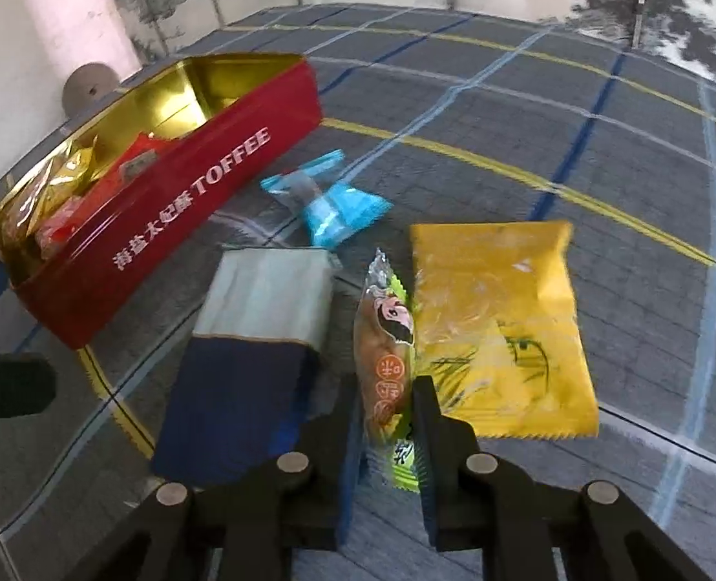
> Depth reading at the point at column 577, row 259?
6.3 inches
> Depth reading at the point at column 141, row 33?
62.2 inches
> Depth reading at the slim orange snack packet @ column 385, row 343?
4.7 inches
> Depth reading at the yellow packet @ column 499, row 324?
5.3 inches
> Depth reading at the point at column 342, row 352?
6.0 inches
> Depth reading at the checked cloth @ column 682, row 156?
7.8 inches
